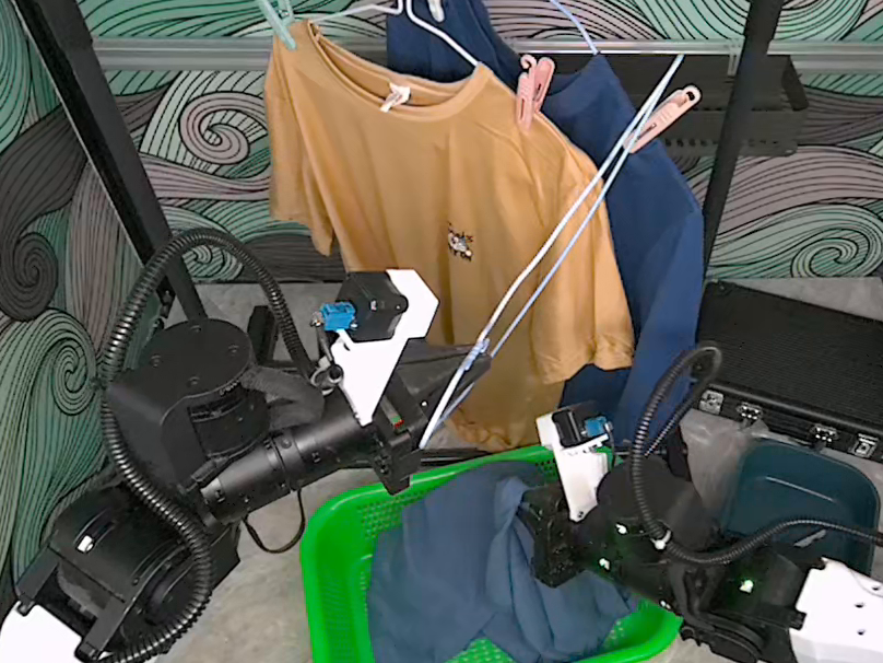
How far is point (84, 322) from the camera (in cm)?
106.1
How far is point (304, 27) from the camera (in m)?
0.73
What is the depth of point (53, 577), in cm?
40.9
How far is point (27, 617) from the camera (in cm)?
40.4
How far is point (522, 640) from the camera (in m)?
0.81
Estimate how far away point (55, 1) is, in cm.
61.8
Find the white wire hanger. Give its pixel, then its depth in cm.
(407, 6), 62.9 cm
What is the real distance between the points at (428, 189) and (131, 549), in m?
0.44
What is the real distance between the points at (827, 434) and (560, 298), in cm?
49.5
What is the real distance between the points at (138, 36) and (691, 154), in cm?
69.0
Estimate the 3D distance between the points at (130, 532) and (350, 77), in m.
0.47
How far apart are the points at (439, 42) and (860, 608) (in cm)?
51.1
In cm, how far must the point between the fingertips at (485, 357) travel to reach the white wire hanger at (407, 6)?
29.5
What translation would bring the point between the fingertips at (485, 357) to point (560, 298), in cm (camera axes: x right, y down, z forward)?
6.1, -5.1, 15.4
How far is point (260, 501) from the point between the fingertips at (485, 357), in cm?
17.5
